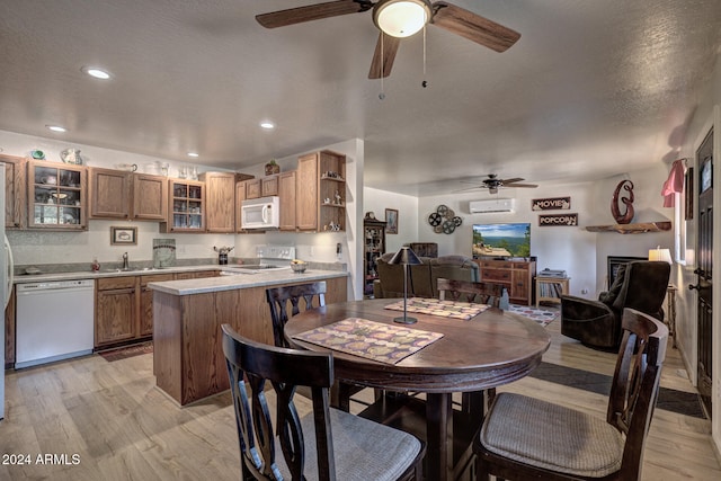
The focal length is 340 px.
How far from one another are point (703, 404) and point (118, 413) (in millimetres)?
4347

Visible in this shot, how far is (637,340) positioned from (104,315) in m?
4.64

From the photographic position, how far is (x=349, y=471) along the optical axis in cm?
105

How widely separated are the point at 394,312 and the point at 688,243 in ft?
11.1

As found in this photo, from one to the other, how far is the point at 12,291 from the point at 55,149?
5.50 ft

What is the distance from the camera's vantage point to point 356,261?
382 cm

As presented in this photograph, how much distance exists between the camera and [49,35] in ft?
6.15

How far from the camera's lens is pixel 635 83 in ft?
8.07

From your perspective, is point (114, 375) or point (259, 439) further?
point (114, 375)

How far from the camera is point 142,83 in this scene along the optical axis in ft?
8.03

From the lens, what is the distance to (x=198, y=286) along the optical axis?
2666 mm

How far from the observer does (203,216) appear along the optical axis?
4918 millimetres

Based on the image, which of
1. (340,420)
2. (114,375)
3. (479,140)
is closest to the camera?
(340,420)

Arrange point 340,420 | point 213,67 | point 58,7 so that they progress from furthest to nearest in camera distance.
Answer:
point 213,67
point 58,7
point 340,420

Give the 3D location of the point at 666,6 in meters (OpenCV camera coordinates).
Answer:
(1.49, -1.14, 1.64)

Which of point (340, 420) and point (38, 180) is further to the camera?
point (38, 180)

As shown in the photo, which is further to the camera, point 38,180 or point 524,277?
point 524,277

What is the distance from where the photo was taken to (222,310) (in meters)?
2.79

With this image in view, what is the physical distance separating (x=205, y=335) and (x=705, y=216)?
12.8 feet

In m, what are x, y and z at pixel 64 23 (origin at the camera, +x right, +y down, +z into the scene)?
(-1.56, -1.15, 1.78)

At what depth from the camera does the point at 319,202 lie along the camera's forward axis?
12.2ft

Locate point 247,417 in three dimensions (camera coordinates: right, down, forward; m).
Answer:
(-0.36, 0.57, 1.08)

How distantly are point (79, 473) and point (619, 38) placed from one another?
384 cm
